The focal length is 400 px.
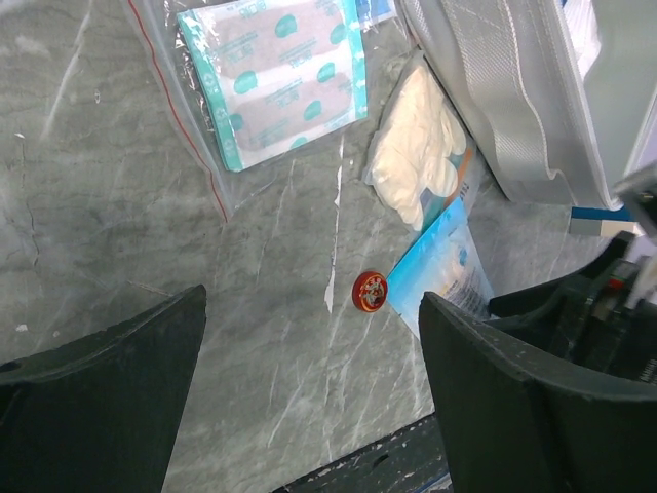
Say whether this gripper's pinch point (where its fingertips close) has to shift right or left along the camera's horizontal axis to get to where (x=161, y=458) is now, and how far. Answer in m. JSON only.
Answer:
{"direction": "left", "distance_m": 0.040}

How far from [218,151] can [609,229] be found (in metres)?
0.454

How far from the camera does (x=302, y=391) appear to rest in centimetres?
23.8

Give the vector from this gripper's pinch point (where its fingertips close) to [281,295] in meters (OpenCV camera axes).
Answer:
(-0.019, 0.007, 0.069)

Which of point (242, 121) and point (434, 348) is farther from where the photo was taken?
point (242, 121)

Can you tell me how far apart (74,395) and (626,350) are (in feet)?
0.863

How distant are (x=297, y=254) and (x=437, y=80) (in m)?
0.160

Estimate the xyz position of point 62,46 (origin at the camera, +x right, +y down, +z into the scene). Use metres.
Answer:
(-0.094, -0.072, 0.141)

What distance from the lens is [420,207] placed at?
0.280 metres

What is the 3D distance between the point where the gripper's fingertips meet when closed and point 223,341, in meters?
0.073

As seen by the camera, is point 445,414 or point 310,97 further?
point 310,97

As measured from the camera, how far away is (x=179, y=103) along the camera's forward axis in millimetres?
168

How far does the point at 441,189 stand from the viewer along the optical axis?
0.294 m

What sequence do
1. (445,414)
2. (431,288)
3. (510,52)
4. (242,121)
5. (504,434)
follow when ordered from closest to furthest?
1. (504,434)
2. (445,414)
3. (242,121)
4. (510,52)
5. (431,288)

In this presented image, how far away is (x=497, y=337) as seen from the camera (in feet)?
0.321

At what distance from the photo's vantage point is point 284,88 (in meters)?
0.185

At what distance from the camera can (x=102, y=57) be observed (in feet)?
0.488

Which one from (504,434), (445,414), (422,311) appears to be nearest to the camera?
(504,434)

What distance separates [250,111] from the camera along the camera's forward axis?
0.584ft

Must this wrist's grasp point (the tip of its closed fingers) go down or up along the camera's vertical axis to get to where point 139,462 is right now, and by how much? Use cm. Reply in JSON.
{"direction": "down", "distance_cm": 3.5}

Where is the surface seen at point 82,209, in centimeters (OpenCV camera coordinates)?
(-9.3, -1.5, 15.2)

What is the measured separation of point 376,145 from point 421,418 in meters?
0.223

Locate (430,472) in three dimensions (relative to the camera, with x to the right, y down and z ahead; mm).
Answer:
(90, 194, 345)

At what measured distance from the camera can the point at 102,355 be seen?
0.273ft

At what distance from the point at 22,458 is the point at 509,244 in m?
0.391

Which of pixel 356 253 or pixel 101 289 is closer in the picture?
pixel 101 289

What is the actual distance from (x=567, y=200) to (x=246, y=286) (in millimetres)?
263
